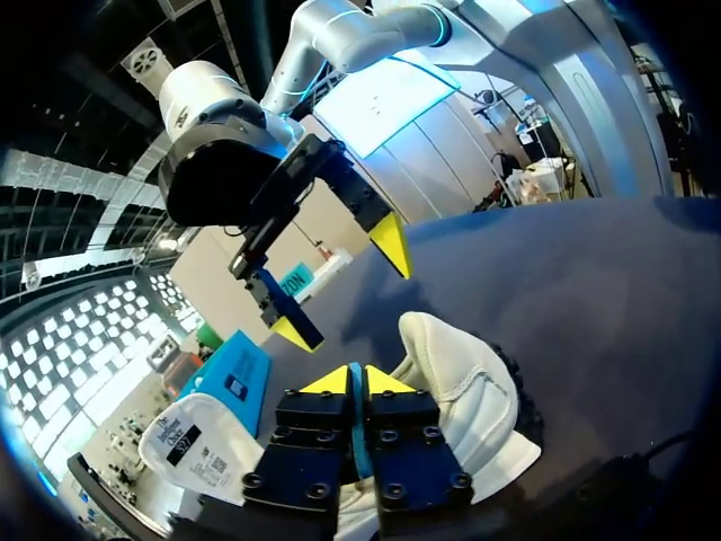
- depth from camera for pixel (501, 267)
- 0.28 meters
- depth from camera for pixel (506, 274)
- 0.26 meters
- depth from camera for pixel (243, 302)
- 2.33 meters
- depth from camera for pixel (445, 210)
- 2.30 meters
